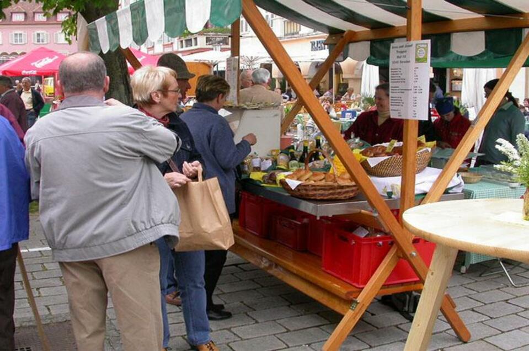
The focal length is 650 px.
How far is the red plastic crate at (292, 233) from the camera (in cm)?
510.2
